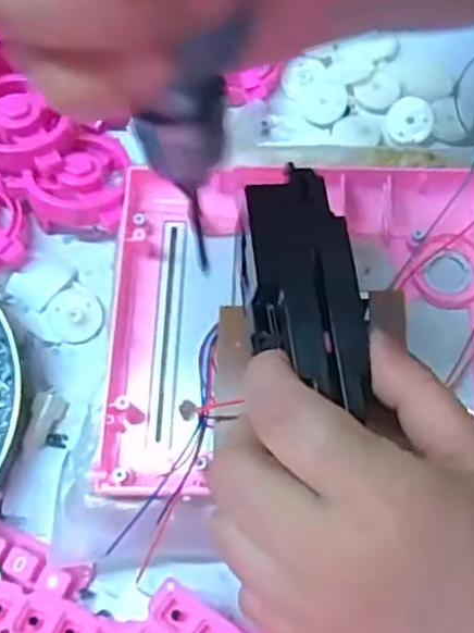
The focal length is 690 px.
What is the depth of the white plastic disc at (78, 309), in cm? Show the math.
Opposite edges: (51, 331), (99, 299)
Physical size ≈ 2.5 cm
Size in the image = √((99 − 51)² + (331 − 299)²) = 58 px
Depth = focal length × physical size ÷ size in the image = 690 × 2.5 ÷ 58 = 29.7 cm
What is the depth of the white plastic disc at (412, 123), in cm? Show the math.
Opposite edges: (384, 120), (434, 120)
Physical size ≈ 2.4 cm
Size in the image = 434 − 384 = 50 px
Depth = focal length × physical size ÷ size in the image = 690 × 2.4 ÷ 50 = 33.1 cm
